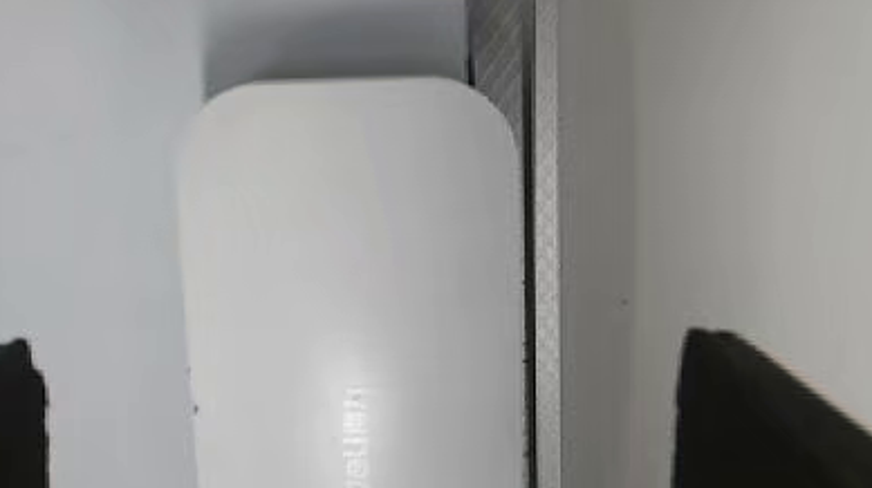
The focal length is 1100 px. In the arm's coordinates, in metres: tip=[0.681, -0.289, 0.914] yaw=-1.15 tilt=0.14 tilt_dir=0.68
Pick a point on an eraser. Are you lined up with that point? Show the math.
Eraser: pixel (350, 392)
Spot straight below the gripper: (365, 154)
Error right in the picture ≈ -0.003 m
Error up in the picture ≈ -0.053 m
Picture right, in the arm's axes = (cos(yaw), sin(yaw)) = (cos(-1.15), sin(-1.15)) = (0.408, -0.913)
Picture up, in the arm's axes = (-sin(yaw), cos(yaw)) = (0.913, 0.408)
Move = error right × picture right + error up × picture up = -0.003 × (0.408, -0.913) + (-0.053) × (0.913, 0.408) = (-0.050, -0.019) m
Target = tip + move = (0.681, -0.289) + (-0.050, -0.019) = (0.631, -0.308) m
Length of the move = √((-0.050)² + (-0.019)²) = 0.053 m
Lined up (within 0.02 m)? 0.053 ≥ 0.02, so no
